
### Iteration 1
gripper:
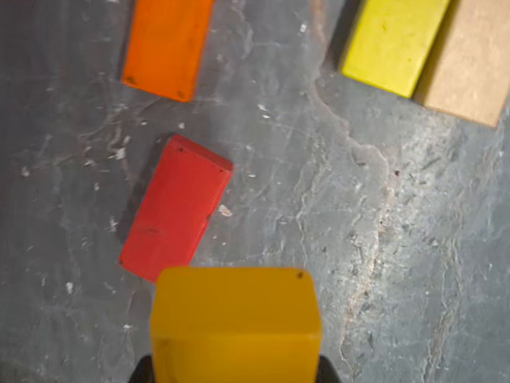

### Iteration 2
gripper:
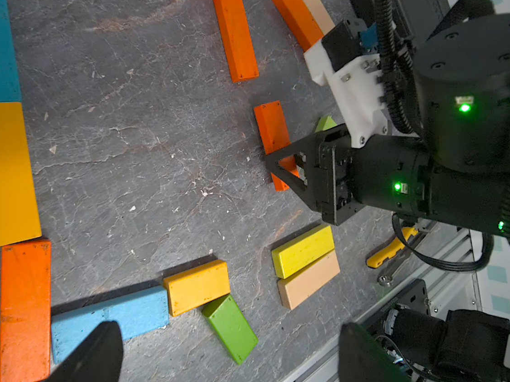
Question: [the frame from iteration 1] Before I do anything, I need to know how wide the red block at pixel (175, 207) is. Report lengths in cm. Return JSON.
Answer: {"answer_cm": 2.9}

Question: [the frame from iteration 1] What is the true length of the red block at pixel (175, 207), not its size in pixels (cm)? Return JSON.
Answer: {"answer_cm": 6.1}

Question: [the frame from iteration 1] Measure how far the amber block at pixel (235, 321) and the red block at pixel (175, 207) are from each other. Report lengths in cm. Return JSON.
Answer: {"answer_cm": 10.8}

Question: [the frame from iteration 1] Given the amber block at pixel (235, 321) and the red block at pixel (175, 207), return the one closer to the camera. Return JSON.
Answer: {"answer": "amber block"}

